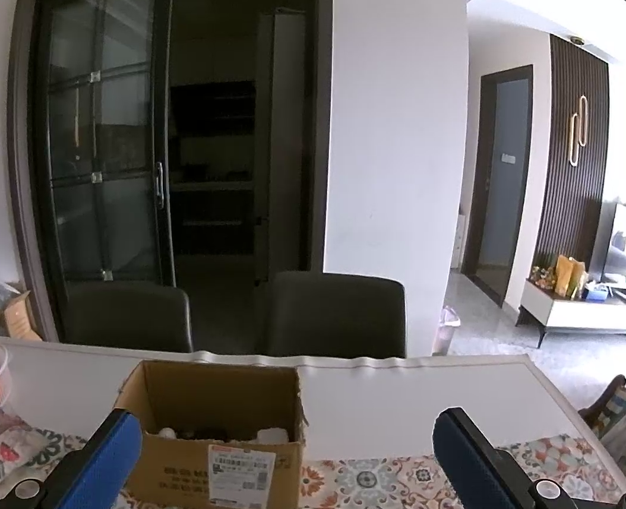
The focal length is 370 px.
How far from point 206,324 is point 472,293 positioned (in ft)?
8.010

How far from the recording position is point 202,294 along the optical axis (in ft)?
9.169

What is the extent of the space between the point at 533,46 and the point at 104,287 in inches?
129.56

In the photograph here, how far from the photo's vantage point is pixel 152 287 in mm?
841

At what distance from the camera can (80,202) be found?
1.580m

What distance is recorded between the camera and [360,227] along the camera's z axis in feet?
5.217

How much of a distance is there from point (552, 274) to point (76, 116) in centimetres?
321.5

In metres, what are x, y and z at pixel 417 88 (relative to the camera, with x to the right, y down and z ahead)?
(0.452, -0.721, 1.420)

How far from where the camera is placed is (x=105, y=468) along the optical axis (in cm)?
7.6

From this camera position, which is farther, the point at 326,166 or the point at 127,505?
the point at 326,166

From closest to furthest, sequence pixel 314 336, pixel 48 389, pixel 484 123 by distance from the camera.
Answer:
1. pixel 48 389
2. pixel 314 336
3. pixel 484 123

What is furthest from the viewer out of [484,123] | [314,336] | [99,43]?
[484,123]

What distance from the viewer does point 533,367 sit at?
770mm

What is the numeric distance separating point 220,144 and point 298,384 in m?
3.142

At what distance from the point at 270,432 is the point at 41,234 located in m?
1.817

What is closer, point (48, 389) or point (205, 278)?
point (48, 389)

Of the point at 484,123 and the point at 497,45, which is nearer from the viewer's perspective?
the point at 497,45

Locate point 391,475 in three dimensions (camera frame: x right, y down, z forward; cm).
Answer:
(12.6, 33.1, 47.7)

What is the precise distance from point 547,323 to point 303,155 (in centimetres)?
202.3

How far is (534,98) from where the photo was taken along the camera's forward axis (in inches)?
93.31

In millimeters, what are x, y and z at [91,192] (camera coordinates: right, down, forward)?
(-1083, -347, 1569)

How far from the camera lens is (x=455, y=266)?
12.934 ft

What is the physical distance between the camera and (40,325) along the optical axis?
1625 mm
